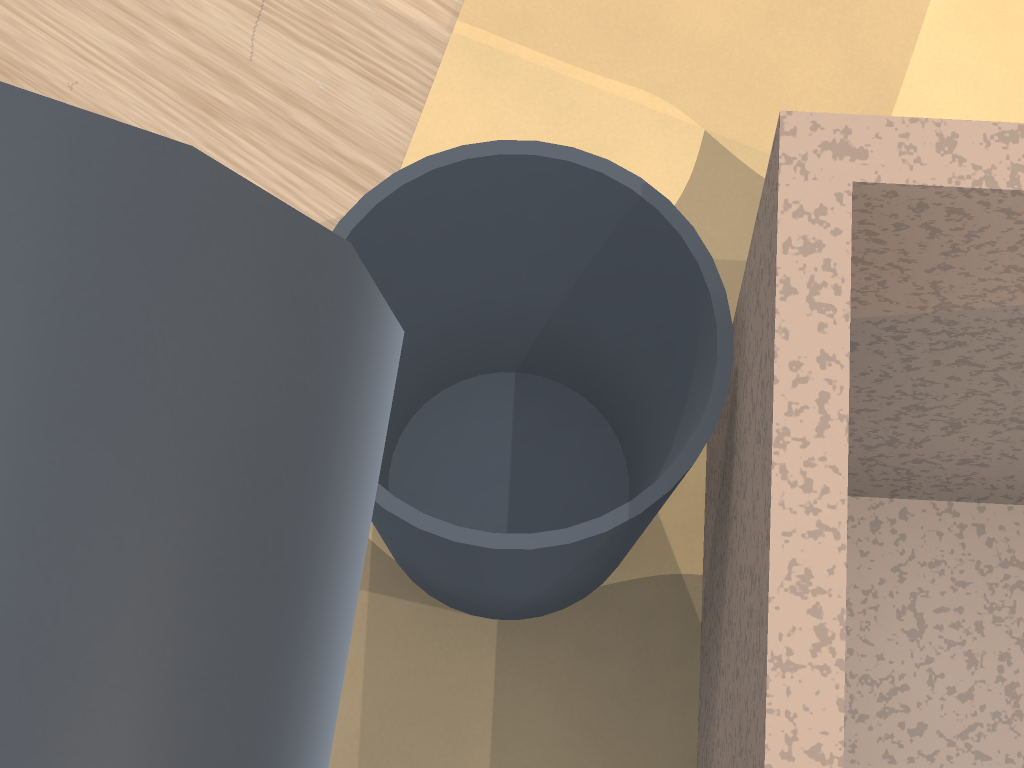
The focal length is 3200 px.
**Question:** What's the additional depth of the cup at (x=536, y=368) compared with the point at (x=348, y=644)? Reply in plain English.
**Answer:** Measured from the camera, the cup at (x=536, y=368) sits behind the point at (x=348, y=644) by 37.6 cm.

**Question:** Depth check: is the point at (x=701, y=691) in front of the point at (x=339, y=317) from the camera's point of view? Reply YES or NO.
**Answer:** NO.

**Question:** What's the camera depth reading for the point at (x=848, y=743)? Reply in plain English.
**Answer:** The estimated depth of the point at (x=848, y=743) from the camera is 66.7 cm.

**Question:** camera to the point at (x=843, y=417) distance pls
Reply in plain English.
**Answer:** The distance between the camera and the point at (x=843, y=417) comes out to 51.4 cm.

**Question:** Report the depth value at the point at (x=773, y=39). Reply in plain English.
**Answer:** Relative to the camera, the point at (x=773, y=39) sits at a depth of 72.5 cm.

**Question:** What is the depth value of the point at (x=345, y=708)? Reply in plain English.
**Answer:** Relative to the camera, the point at (x=345, y=708) sits at a depth of 67.1 cm.

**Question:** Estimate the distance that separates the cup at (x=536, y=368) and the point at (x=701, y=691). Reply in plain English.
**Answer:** The Euclidean distance from the cup at (x=536, y=368) to the point at (x=701, y=691) measures 7.9 cm.

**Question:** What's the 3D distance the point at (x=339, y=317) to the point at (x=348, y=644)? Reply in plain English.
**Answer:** From the point at (x=339, y=317) to the point at (x=348, y=644) it is 3.4 cm.

